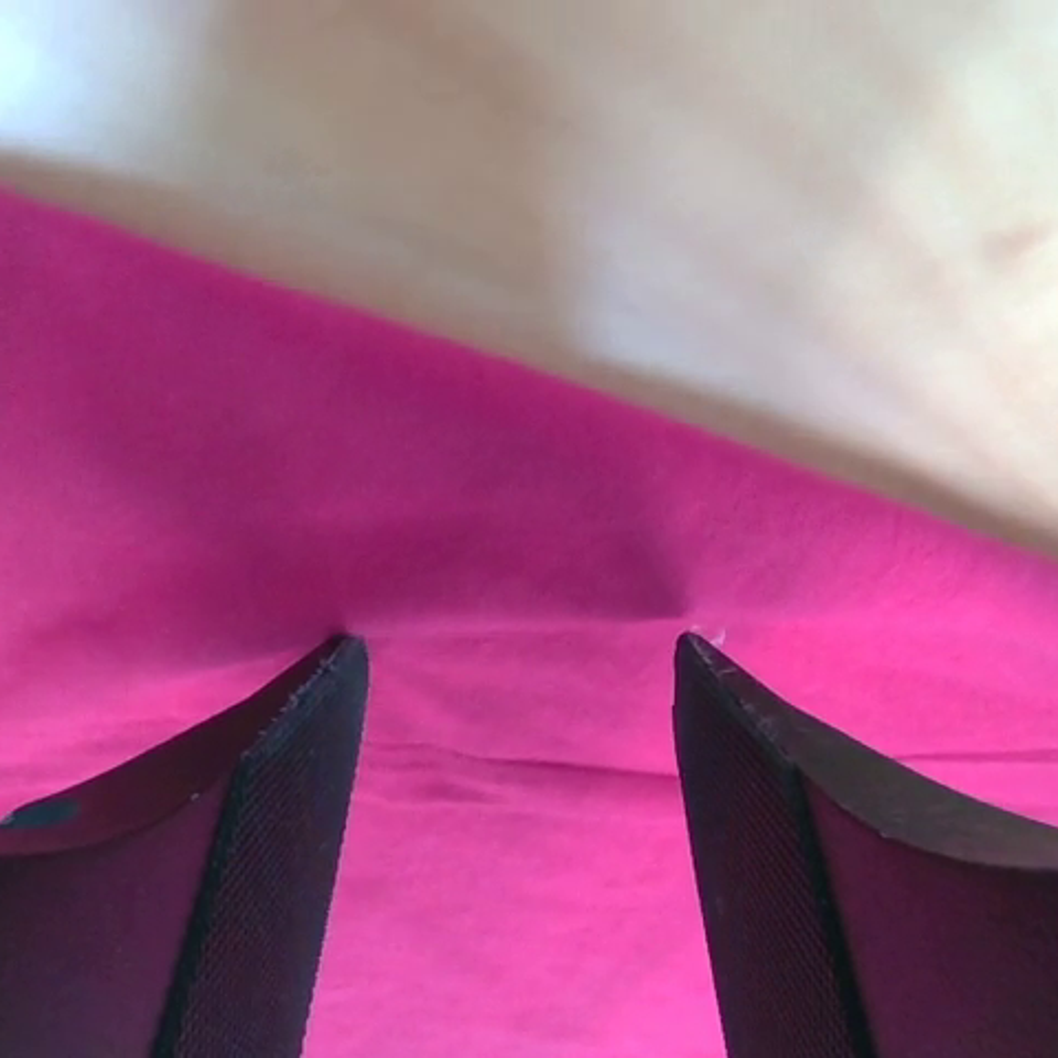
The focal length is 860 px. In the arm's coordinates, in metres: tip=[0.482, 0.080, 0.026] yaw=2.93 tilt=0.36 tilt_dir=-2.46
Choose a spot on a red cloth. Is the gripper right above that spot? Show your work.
Red cloth: pixel (115, 472)
Going straight down, the gripper lands at: (512, 639)
Gap right in the image ≈ -0.057 m
Gap up in the image ≈ 0.039 m
Image right, in the arm's axes = (cos(yaw), sin(yaw)) = (cos(2.93), sin(2.93)) = (-0.978, 0.210)
Image up, in the arm's axes = (-sin(yaw), cos(yaw)) = (-0.210, -0.978)
Move = gap right * image right + gap up * image up = -0.057 * (-0.978, 0.210) + 0.039 * (-0.210, -0.978) = (0.048, -0.050) m
Goal = tip + move = (0.482, 0.080) + (0.048, -0.050) = (0.530, 0.030) m
Distance to move = sqrt(0.048^2 + (-0.050)^2) = 0.069 m
Lined up (within 0.02 m)? 0.069 >= 0.02, so no
